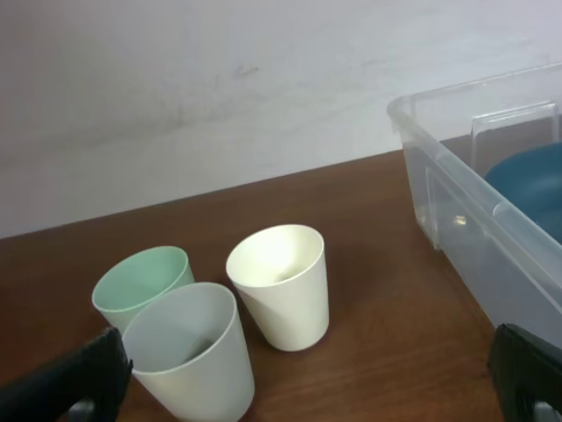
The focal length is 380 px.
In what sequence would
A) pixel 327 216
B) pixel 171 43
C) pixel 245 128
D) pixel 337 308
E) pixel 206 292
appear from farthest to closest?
1. pixel 245 128
2. pixel 171 43
3. pixel 327 216
4. pixel 337 308
5. pixel 206 292

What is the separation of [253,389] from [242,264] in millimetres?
94

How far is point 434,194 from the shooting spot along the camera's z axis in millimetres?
321

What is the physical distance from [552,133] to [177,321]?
41.0 cm

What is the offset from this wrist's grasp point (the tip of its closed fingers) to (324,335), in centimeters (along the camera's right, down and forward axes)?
(3.0, 7.2, 22.5)

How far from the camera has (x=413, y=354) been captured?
28.1 cm

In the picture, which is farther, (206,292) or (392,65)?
(392,65)

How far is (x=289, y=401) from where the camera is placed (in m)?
0.276

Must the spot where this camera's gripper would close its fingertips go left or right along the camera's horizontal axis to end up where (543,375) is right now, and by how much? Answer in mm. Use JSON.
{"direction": "right", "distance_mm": 45}

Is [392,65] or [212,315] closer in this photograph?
[212,315]

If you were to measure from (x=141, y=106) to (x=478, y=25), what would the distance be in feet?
1.675

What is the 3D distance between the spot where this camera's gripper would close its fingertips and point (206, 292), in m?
0.193

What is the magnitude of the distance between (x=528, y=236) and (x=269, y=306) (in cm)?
17.4

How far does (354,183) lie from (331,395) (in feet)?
1.092

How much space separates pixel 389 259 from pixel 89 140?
484 mm

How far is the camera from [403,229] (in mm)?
423

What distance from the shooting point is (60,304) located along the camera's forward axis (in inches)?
18.19

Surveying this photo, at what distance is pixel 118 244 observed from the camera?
557 mm

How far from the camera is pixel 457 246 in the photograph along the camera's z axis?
0.314m

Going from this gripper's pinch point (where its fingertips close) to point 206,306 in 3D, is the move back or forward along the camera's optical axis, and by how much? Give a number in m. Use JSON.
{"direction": "forward", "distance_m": 0.187}

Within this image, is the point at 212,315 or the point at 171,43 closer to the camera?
the point at 212,315

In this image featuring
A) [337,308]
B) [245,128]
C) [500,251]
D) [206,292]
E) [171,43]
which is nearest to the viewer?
[500,251]

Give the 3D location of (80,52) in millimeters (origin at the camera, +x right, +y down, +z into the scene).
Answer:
(-276, -219, 546)

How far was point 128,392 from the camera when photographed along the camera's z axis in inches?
12.72

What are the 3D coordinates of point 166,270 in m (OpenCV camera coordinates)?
(-0.101, 0.053, 0.349)

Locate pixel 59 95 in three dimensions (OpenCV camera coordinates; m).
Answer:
(-0.318, -0.166, 0.572)

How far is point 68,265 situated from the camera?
1.774 ft
